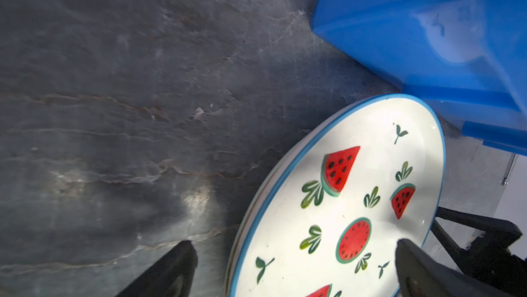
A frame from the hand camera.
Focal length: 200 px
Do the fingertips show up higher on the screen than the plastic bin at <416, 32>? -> no
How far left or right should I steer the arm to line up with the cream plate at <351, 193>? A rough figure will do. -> 5 cm right
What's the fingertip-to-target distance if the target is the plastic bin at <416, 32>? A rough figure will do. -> ~10 cm
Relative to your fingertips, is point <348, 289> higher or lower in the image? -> lower
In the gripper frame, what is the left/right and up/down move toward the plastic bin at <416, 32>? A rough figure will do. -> 5 cm right, 9 cm up
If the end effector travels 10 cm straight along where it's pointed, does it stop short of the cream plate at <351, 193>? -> no
